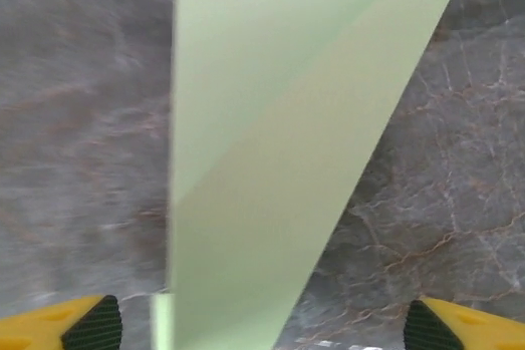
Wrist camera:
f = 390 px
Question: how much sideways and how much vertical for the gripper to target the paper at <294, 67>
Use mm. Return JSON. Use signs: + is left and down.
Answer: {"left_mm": -10, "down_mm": -47}

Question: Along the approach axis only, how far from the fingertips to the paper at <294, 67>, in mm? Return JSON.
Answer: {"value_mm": 56}

